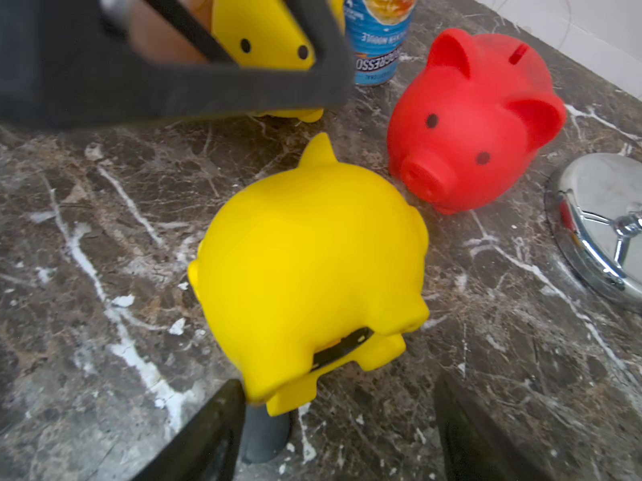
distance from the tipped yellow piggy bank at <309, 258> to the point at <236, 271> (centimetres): 2.7
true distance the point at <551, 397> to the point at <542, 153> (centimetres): 21.9
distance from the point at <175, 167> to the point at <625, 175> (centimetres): 40.5
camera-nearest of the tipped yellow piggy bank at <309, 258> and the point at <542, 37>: tipped yellow piggy bank at <309, 258>
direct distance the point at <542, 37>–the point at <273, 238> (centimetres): 51.1
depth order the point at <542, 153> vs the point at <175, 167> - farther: point at <542, 153>
